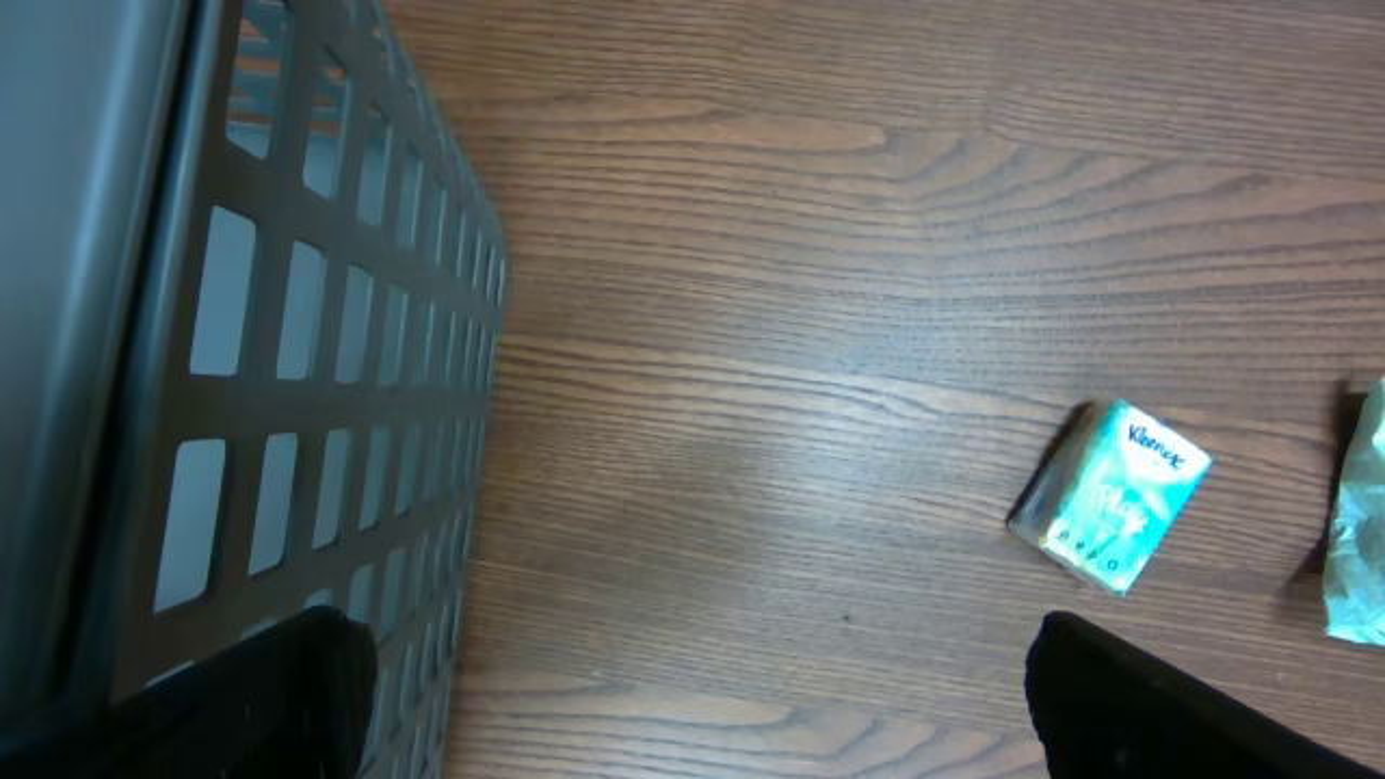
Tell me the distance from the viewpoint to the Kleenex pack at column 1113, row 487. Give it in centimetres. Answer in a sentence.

The Kleenex pack at column 1113, row 487 appears at a camera distance of 30.6 cm.

